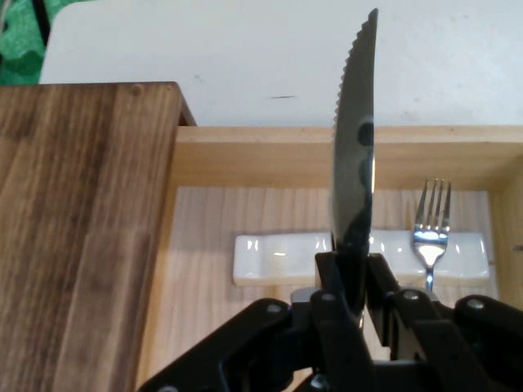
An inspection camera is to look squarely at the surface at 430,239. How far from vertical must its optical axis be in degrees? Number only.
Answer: 13
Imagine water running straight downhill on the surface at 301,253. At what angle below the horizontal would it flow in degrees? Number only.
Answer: 2
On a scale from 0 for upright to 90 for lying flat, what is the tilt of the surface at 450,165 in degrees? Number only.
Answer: 1
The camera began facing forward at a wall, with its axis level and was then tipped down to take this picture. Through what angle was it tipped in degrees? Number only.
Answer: 64
